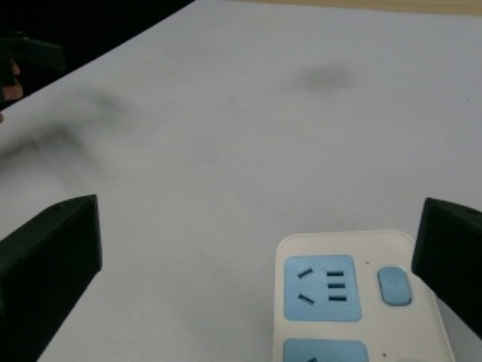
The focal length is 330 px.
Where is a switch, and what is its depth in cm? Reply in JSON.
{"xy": [392, 285], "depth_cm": 14.8}
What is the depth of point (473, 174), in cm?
20.8
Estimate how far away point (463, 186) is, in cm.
20.5
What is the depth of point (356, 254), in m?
0.164
